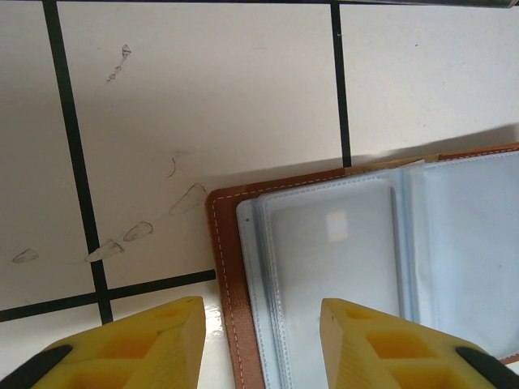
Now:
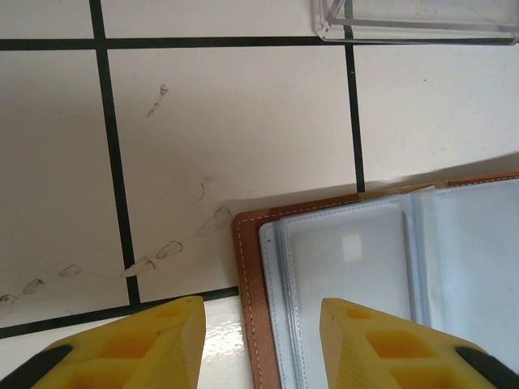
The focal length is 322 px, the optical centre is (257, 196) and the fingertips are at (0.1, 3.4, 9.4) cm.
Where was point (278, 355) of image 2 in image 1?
[259, 341]
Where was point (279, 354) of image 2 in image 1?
[260, 340]
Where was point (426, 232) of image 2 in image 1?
[416, 209]
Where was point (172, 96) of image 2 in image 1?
[136, 59]
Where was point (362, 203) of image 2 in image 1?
[348, 178]
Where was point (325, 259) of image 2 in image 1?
[308, 239]
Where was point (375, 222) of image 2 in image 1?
[362, 199]
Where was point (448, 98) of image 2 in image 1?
[440, 65]
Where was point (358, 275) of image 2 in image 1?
[344, 255]
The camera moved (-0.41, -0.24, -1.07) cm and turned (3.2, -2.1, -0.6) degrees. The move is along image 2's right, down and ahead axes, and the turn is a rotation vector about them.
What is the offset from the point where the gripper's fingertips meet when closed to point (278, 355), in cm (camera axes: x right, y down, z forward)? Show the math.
Same point in image 1: (259, 341)
Lens distortion: small
With the camera's turn undone = (259, 341) rotated by (-3.2, 2.1, 0.6) degrees = (269, 363)
Parallax in x = 269 - 278 = -9 px, too small to triangulate
Depth by eye ~ 12.8 cm
Right of the camera = (x - centre x) * depth / focal length = (278 - 257) * 12.8 / 322 = 0.8 cm
Down from the camera = (y - centre y) * depth / focal length = (355 - 196) * 12.8 / 322 = 6.3 cm
From the fingertips = (right, down, depth) - fingertips = (0.8, 6.3, 12.8) - (0.1, 3.4, 9.4) = (0.7, 2.9, 3.4) cm
If I closed now, would that point be between the fingertips? no
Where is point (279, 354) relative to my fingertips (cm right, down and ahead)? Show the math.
Same point in image 1: (260, 340)
Lens distortion: small
With the camera's turn undone = (260, 340) rotated by (-3.2, 2.1, 0.6) degrees = (270, 362)
Parallax in x = 270 - 279 = -9 px, too small to triangulate
Depth by eye ~ 12.8 cm
Right of the camera = (x - centre x) * depth / focal length = (279 - 257) * 12.8 / 322 = 0.9 cm
Down from the camera = (y - centre y) * depth / focal length = (354 - 196) * 12.8 / 322 = 6.3 cm
From the fingertips = (right, down, depth) - fingertips = (0.9, 6.3, 12.8) - (0.1, 3.4, 9.4) = (0.8, 2.9, 3.4) cm
If I closed now, would that point be between the fingertips? no
